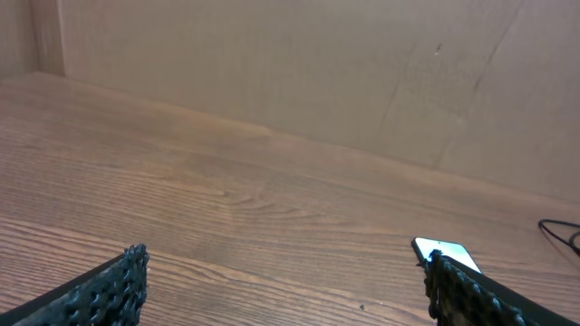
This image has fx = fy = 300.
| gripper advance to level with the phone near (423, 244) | 23.6 centimetres. |
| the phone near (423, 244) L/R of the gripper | Right. |
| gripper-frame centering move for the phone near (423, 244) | 17.9 centimetres right, 20.0 centimetres down. |
